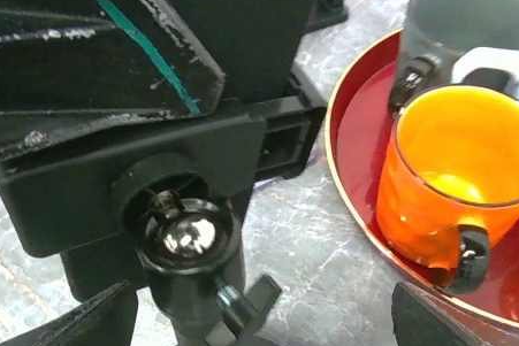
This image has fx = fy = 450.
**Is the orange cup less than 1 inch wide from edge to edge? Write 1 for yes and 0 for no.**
0

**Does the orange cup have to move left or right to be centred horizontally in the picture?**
Left.

